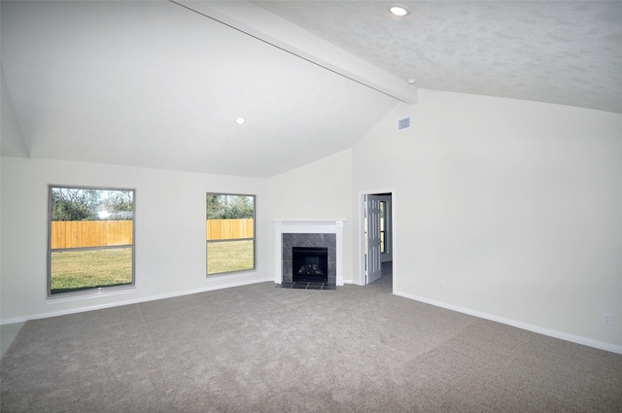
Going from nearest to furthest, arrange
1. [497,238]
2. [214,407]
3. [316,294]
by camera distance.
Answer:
[214,407]
[497,238]
[316,294]

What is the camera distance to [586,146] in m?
3.47

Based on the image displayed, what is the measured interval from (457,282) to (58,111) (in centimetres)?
573

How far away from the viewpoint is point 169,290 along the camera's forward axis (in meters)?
5.59

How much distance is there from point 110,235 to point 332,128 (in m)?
4.21

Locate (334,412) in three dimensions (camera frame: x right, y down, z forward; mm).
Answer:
(177, 1534, 2283)

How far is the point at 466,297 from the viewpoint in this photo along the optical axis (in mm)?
4578

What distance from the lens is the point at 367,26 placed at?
2717mm

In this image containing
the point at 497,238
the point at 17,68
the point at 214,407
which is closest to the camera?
the point at 214,407

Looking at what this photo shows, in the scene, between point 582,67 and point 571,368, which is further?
point 571,368

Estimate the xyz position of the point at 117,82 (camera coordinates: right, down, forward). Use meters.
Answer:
(-2.07, -1.33, 3.27)

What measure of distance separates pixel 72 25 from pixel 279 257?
511 cm

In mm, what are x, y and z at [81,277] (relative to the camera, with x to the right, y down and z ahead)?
(-3677, 1135, 4906)

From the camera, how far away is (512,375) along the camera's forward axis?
2805 mm

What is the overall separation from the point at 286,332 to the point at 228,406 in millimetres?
1522

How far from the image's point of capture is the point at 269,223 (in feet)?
23.1

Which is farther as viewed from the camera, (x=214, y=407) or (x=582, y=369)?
(x=582, y=369)

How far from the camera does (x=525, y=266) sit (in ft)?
13.0

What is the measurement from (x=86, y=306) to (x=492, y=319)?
605 cm

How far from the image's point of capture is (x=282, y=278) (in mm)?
6742

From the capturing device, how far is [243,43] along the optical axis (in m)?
3.14

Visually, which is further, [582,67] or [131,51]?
[131,51]

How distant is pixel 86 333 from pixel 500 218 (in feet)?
18.5
